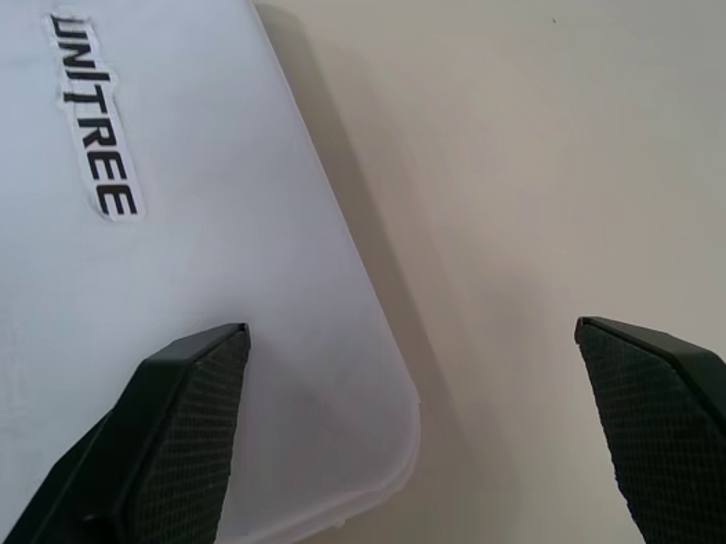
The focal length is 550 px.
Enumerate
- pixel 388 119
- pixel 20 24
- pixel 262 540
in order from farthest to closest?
pixel 388 119 → pixel 20 24 → pixel 262 540

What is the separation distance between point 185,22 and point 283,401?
0.320 feet

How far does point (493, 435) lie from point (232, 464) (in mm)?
60

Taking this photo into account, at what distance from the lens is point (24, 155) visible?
110 mm

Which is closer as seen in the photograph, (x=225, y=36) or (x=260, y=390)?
(x=260, y=390)

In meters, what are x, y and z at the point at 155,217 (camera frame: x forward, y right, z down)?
(0.110, -0.042, -0.011)

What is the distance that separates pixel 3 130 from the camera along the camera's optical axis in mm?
112

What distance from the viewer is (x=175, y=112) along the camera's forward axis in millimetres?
123

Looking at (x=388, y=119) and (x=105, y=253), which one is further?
(x=388, y=119)

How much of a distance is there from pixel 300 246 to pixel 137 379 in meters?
0.051

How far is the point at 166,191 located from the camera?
11.3 centimetres

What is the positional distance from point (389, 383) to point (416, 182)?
0.077 meters

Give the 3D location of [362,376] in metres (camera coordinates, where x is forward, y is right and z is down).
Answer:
(0.106, 0.000, 0.021)

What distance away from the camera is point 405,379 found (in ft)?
0.362

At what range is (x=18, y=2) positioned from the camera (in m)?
0.128

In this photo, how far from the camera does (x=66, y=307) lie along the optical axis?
9.8 centimetres

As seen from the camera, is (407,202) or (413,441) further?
(407,202)

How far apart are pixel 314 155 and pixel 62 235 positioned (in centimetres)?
5.6

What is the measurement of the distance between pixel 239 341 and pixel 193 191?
1.50 inches

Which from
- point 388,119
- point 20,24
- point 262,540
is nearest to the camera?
point 262,540

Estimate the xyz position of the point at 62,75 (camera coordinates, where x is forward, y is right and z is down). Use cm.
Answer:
(12.1, -6.6, -4.3)

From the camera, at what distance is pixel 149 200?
4.39 inches

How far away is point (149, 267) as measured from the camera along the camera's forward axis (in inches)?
4.13
